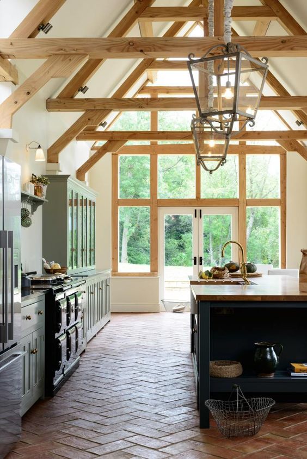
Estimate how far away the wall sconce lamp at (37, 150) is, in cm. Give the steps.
Edges: (29, 142), (44, 161)
Real size ≈ 27.8 cm
Size in pixels = √((44 − 29)² + (161 − 142)²) = 24 px
Focal length ≈ 530 px
Distance = focal length × real size ÷ size in pixels = 530 × 27.8 ÷ 24 = 613.9 cm
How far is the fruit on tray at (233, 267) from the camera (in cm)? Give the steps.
Edges: (224, 266), (239, 266)
Real size ≈ 19.3 cm
Size in pixels = 239 − 224 = 15 px
Distance = focal length × real size ÷ size in pixels = 530 × 19.3 ÷ 15 = 681.9 cm
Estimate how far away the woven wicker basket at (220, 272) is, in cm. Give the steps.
Edges: (211, 272), (228, 272)
Real size ≈ 20.2 cm
Size in pixels = 228 − 211 = 17 px
Distance = focal length × real size ÷ size in pixels = 530 × 20.2 ÷ 17 = 629.8 cm
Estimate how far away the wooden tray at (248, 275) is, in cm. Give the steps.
Edges: (229, 274), (262, 275)
Real size ≈ 38.5 cm
Size in pixels = √((262 − 229)² + (275 − 274)²) = 33 px
Distance = focal length × real size ÷ size in pixels = 530 × 38.5 ÷ 33 = 618.3 cm
